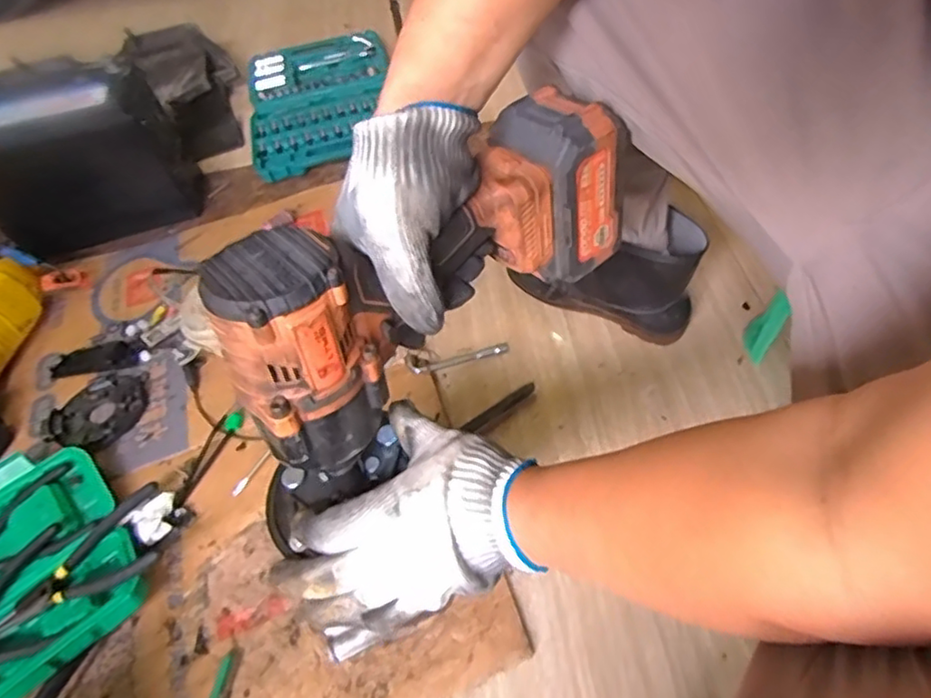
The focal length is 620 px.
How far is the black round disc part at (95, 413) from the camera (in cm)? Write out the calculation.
Edges: (50, 442), (144, 373)
Actual size ≈ 12.8 cm
Apparent size = √((144 − 50)² + (442 − 373)²) = 117 px
Distance = focal length × actual size / apparent size = 620 × 12.8 / 117 = 67.8 cm
